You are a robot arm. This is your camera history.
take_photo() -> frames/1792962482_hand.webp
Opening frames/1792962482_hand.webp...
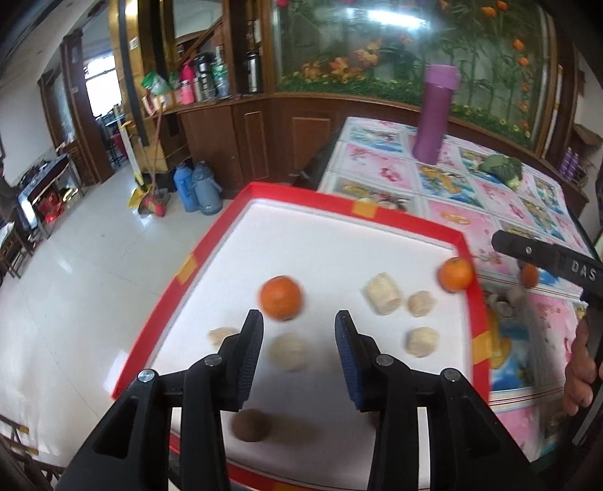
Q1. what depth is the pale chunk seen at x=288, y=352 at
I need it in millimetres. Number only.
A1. 154

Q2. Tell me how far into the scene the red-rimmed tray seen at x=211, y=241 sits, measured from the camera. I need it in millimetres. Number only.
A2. 212

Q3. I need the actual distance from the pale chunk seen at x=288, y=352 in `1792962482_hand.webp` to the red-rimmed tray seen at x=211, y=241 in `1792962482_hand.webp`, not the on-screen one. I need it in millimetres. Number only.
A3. 126

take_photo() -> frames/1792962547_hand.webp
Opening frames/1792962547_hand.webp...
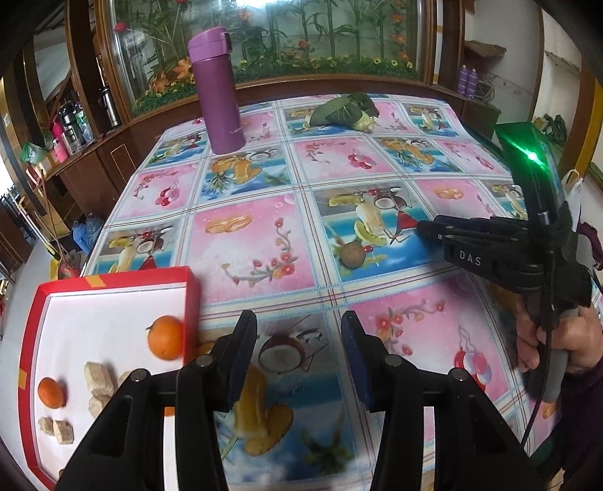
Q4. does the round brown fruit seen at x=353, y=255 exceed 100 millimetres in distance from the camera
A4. yes

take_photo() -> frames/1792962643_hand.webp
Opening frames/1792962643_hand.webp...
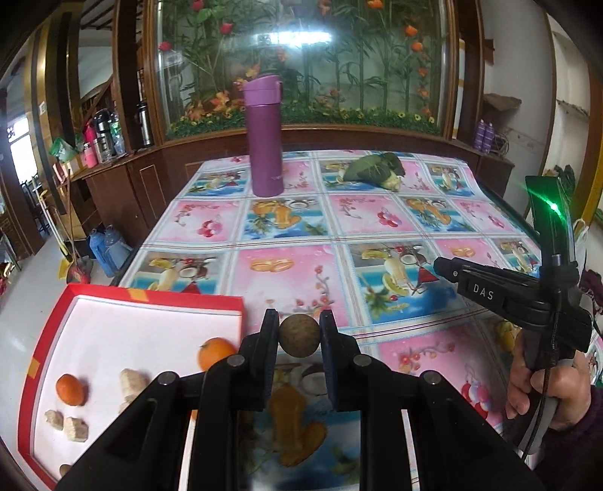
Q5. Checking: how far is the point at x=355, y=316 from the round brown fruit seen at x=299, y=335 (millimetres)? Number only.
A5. 136

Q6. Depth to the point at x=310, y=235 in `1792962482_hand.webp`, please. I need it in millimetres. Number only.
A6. 244

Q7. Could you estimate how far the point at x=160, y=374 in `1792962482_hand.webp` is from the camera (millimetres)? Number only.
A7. 141

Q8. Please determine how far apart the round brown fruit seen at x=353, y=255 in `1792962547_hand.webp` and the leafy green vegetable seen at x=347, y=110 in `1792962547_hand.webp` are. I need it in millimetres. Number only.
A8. 316

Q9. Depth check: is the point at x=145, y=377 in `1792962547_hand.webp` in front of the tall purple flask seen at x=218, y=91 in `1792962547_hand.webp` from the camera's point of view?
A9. yes

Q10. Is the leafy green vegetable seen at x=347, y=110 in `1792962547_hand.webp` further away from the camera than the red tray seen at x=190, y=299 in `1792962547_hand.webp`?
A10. yes

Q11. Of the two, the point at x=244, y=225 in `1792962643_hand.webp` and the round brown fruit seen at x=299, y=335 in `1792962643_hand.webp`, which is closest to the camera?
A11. round brown fruit seen at x=299, y=335 in `1792962643_hand.webp`

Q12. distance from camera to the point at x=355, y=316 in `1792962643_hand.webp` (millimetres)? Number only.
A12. 229

